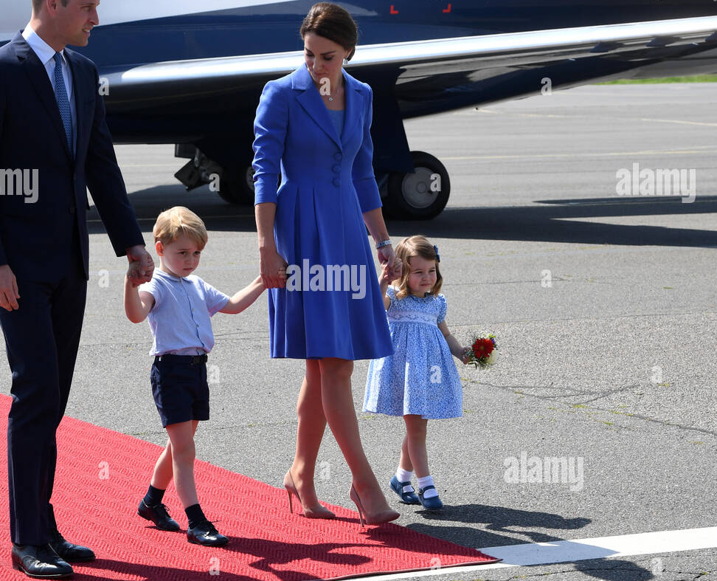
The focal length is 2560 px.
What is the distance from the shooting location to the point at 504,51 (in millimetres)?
28689

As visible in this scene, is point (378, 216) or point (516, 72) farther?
point (516, 72)

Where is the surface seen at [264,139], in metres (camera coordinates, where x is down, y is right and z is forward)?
(-0.60, -0.37, 10.10)

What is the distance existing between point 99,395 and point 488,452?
3136 mm

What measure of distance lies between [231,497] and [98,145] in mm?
1982

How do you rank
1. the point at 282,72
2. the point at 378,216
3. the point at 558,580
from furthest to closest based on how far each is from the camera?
the point at 282,72
the point at 378,216
the point at 558,580

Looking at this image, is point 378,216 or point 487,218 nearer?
point 378,216

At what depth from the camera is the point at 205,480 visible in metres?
11.4

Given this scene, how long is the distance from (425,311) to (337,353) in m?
1.16

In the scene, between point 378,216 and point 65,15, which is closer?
point 65,15

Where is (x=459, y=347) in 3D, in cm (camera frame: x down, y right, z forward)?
(25, 45, 1129)

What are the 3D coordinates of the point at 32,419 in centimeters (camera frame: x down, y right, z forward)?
(46, -116, 909)

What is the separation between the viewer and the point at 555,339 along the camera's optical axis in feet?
57.6

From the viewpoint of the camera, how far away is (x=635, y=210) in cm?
3465

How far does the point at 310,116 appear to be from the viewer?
1015 centimetres

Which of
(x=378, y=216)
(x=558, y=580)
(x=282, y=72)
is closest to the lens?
(x=558, y=580)

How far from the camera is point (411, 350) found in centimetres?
1096

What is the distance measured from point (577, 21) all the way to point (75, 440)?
2152 cm

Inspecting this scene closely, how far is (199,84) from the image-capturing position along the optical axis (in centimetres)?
2961

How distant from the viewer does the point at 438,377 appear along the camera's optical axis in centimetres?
1089

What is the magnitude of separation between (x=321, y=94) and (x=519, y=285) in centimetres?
1204

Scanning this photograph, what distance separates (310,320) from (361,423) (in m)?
3.44

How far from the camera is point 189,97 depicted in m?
30.2
